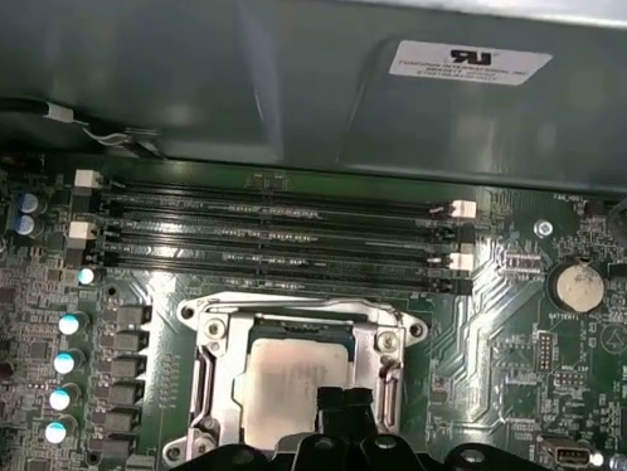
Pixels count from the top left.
The real-world distance between the silver cpu cover at x=209, y=354 and the grey case wall at x=288, y=74 is approximately 125 millimetres.
From the viewpoint of this photo, the spot at x=622, y=469 is 205 millimetres away.
Straight-line distance, the coin battery at x=577, y=285 to the pale silver cpu at x=277, y=379: 128 millimetres.
